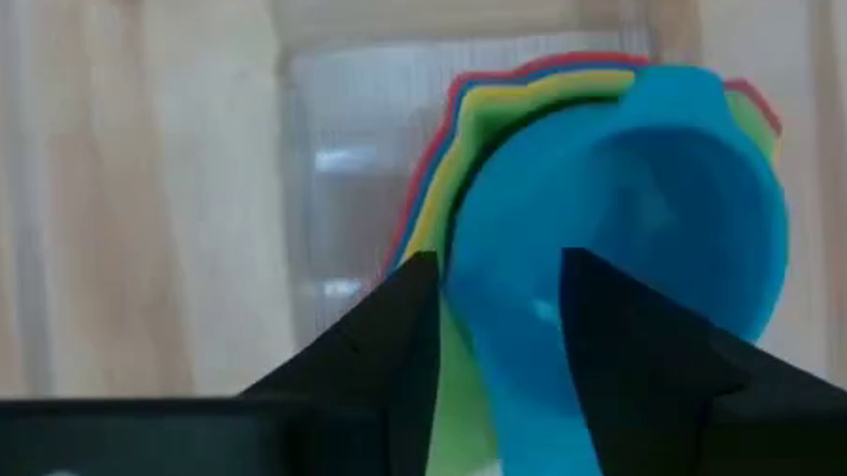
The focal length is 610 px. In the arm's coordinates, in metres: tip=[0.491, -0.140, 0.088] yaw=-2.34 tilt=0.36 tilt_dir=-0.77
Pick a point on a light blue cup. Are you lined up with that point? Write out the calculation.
Light blue cup: at (662, 220)
Where the gripper would land: (498, 278)
Offset right in the image ≈ 0.033 m
Offset up in the image ≈ 0.009 m
Image right, in the arm's axes = (cos(yaw), sin(yaw)) = (cos(-2.34), sin(-2.34)) = (-0.696, -0.718)
Image up, in the arm's axes = (-sin(yaw), cos(yaw)) = (0.718, -0.696)
Move = offset right · image right + offset up · image up = 0.033 · (-0.696, -0.718) + 0.009 · (0.718, -0.696) = (-0.017, -0.030) m
Target = tip + move = (0.491, -0.140) + (-0.017, -0.030) = (0.474, -0.170) m
Length of the move = √((-0.017)² + (-0.030)²) = 0.034 m
Lined up (within 0.02 m)? 0.034 ≥ 0.02, so no
